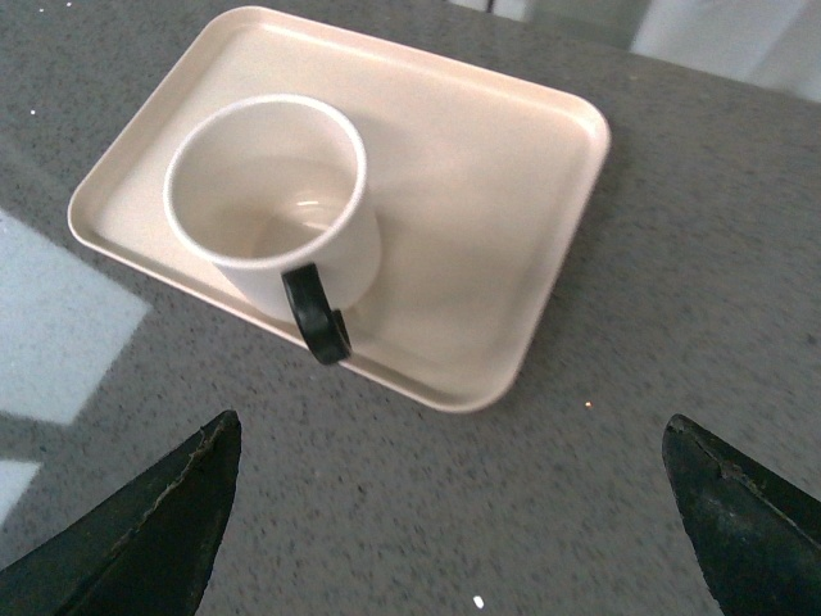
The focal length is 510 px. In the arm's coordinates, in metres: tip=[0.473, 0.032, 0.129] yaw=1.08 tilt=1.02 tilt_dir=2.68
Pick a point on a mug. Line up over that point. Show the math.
Mug: pixel (263, 191)
Where the gripper would land: (439, 523)
Error right in the picture ≈ -0.101 m
Error up in the picture ≈ 0.177 m
Picture right, in the arm's axes = (cos(yaw), sin(yaw)) = (cos(1.08), sin(1.08)) = (0.471, 0.882)
Picture up, in the arm's axes = (-sin(yaw), cos(yaw)) = (-0.882, 0.471)
Move = error right × picture right + error up × picture up = -0.101 × (0.471, 0.882) + 0.177 × (-0.882, 0.471) = (-0.204, -0.006) m
Target = tip + move = (0.473, 0.032) + (-0.204, -0.006) = (0.269, 0.026) m
Distance to move = √((-0.204)² + (-0.006)²) = 0.204 m
Lined up already (within 0.02 m)? 0.204 ≥ 0.02, so no
